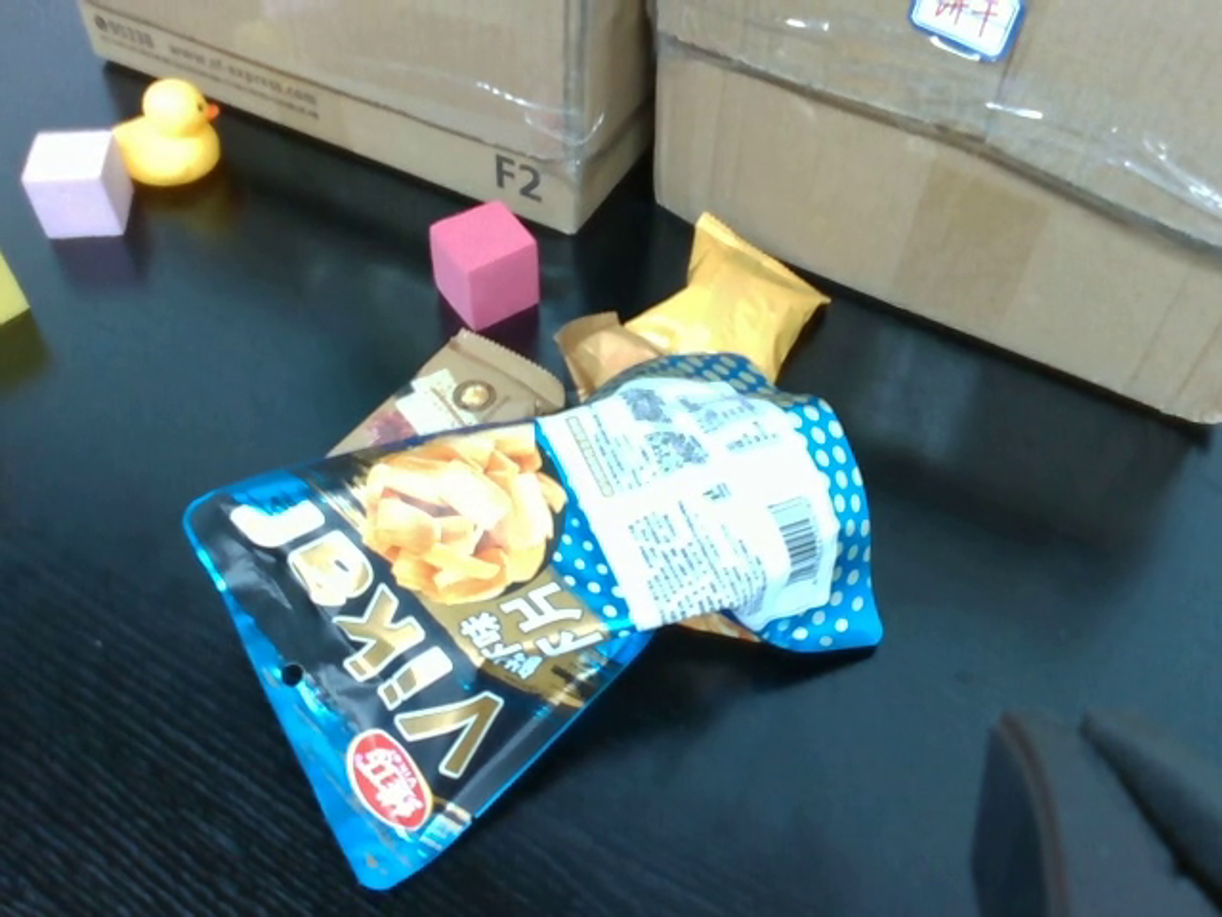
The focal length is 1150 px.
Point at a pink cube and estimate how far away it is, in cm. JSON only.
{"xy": [485, 256], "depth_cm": 52.0}
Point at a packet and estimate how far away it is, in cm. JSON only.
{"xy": [434, 597], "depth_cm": 39.8}
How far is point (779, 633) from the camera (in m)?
0.428
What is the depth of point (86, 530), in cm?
46.5
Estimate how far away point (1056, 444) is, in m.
0.509
